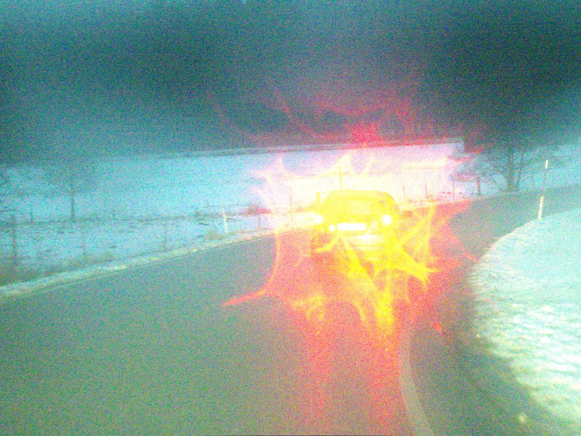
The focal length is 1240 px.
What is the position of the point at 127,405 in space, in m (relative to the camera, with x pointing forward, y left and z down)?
(9.11, 1.19, 1.36)

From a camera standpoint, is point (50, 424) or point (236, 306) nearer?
point (50, 424)

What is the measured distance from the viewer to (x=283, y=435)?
313 inches

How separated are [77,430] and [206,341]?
486 cm

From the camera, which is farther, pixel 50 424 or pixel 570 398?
pixel 570 398

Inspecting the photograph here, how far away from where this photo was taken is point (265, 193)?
74.6ft

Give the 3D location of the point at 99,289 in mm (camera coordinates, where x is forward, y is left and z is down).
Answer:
(18784, 2883, 1075)

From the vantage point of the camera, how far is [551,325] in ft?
48.2

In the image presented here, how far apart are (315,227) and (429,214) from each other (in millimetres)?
2080

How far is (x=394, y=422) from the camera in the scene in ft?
27.8

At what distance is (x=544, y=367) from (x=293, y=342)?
9.43ft

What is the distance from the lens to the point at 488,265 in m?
24.9

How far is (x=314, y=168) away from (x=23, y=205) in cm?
705

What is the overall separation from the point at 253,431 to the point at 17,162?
17.5 meters

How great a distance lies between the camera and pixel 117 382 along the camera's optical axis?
9.90m

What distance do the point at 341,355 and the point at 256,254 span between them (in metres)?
11.1

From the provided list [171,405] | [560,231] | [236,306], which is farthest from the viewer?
[560,231]

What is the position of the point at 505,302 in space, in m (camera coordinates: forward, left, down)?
(17.88, -3.09, 1.20)

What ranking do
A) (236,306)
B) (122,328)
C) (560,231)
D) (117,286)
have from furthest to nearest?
1. (560,231)
2. (117,286)
3. (236,306)
4. (122,328)

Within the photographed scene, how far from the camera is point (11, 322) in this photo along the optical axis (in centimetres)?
1473

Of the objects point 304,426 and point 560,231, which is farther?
point 560,231

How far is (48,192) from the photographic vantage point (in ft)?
83.1

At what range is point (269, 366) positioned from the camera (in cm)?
1110
